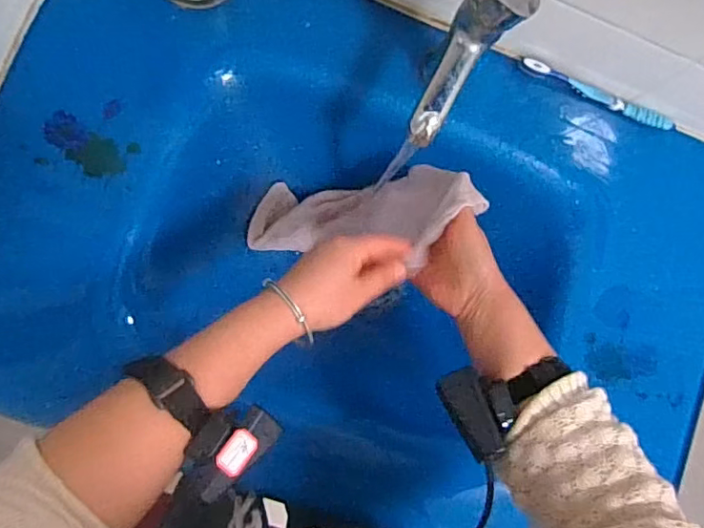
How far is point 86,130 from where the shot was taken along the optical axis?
0.54m

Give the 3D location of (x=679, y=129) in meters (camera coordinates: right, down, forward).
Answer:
(0.368, -0.151, 0.606)

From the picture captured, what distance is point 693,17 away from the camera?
467 mm

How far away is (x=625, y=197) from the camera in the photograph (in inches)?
23.99

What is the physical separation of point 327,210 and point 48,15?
0.34 meters

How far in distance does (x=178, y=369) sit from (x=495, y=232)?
0.39 meters

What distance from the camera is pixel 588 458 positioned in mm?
379

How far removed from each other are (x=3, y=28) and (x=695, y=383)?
0.78 m

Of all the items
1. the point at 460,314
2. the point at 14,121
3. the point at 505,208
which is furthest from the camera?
the point at 505,208

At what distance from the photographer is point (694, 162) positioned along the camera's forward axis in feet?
2.00

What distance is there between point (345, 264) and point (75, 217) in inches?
11.31

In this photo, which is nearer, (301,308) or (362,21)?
(301,308)

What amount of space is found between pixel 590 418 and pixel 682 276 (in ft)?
1.01

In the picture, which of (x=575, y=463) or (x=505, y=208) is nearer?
(x=575, y=463)

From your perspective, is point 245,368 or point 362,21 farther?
point 362,21

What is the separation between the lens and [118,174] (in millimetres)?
545

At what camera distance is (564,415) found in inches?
15.56

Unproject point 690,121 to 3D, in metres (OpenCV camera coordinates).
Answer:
(0.371, -0.156, 0.592)

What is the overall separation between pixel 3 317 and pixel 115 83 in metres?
0.25

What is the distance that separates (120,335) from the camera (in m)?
0.56

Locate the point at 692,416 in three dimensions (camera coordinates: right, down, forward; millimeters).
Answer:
(377, 168, 598)

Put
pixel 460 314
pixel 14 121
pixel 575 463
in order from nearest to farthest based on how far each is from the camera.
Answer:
pixel 575 463 → pixel 460 314 → pixel 14 121

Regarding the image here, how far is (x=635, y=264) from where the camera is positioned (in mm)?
609
